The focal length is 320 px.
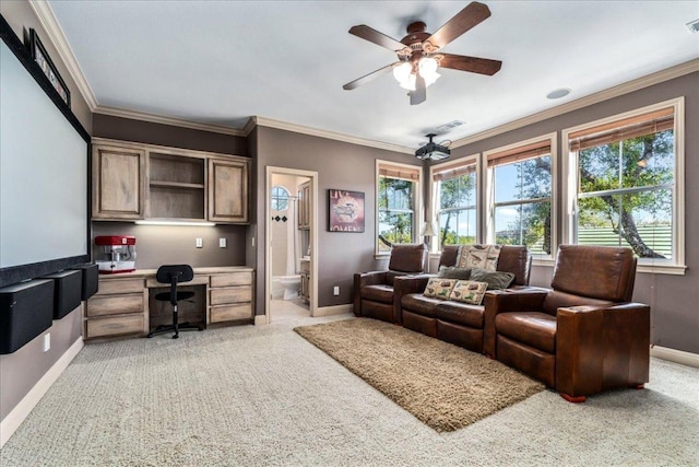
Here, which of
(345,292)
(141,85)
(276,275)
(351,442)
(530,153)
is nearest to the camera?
(351,442)

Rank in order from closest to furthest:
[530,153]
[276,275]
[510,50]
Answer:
[510,50] → [530,153] → [276,275]

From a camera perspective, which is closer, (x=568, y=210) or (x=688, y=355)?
(x=688, y=355)

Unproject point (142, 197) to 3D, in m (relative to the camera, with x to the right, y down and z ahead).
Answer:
(-2.49, -0.43, 3.89)

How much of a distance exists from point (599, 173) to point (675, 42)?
4.48ft

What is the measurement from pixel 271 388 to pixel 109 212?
113 inches

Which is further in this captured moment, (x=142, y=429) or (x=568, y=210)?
(x=568, y=210)

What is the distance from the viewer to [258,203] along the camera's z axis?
4371 millimetres

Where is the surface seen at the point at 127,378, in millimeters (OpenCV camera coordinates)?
(-1819, 1189, 2648)

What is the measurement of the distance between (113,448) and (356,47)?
10.5ft

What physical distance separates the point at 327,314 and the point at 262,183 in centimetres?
214

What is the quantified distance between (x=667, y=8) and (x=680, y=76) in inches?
46.0

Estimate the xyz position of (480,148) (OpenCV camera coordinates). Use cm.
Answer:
(201, -131, 498)

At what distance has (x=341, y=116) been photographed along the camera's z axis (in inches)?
168

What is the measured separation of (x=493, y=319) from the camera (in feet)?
9.93

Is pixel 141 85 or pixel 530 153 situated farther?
pixel 530 153

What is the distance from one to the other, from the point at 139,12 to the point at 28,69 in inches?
35.9

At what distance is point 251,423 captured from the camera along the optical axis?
2.01m

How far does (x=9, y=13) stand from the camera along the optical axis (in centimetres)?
185

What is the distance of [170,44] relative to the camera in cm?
269

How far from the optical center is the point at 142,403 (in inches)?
89.0

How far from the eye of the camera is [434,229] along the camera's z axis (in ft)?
17.9

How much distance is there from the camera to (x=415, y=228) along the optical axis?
5.90m
